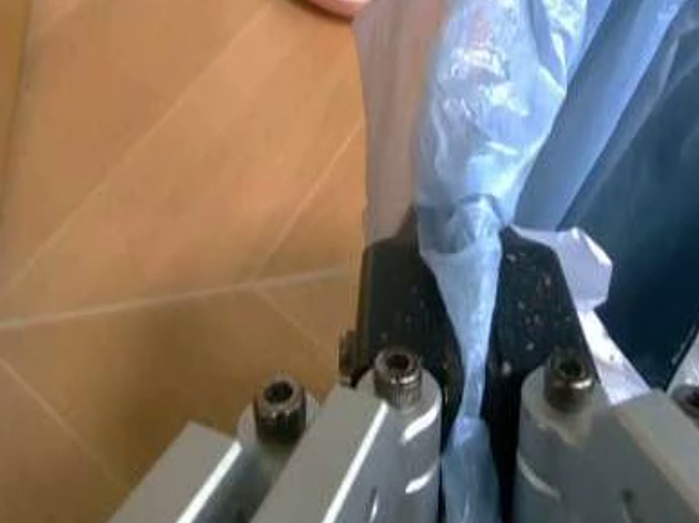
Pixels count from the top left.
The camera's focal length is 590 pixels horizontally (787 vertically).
**Question:** Give me the range from the camera to the spot at x=35, y=509. Tell me briefly.
**Answer:** 39.7 cm, roughly.

**Question:** In this picture, how far from the camera is the spot at x=511, y=33? Tell me briefly.
**Answer:** It's roughly 10.5 cm from the lens.

**Question:** How far back from the lens is the spot at x=138, y=286? Tell me briefly.
**Answer:** Around 45.9 cm.

**Question:** Which one is closer to the lens, the spot at x=111, y=169 or the spot at x=565, y=422, in this image? Tell me briefly.
**Answer:** the spot at x=565, y=422

**Question:** Tell me the distance between the camera and the spot at x=315, y=333. Tell me briefly.
**Answer:** It's roughly 45.6 cm from the lens.

**Question:** The spot at x=267, y=38 — depth? Tell me briefly.
**Answer:** Approximately 56.2 cm.

**Question:** distance the spot at x=565, y=422 and the spot at x=267, y=38
Tell me briefly.
**Answer:** Close to 52.2 cm.

